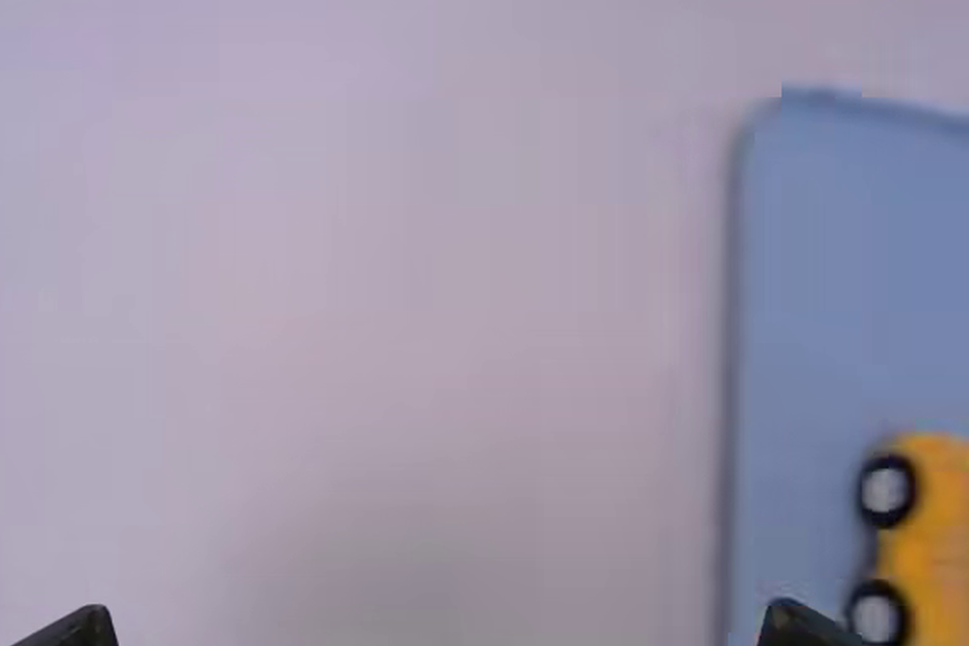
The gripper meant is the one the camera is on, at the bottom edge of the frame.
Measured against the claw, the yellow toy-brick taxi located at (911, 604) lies right.
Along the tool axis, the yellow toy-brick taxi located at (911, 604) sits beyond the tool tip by 0.107 meters.
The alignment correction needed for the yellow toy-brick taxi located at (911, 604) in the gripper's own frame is 0.168 meters right and 0.094 meters down.
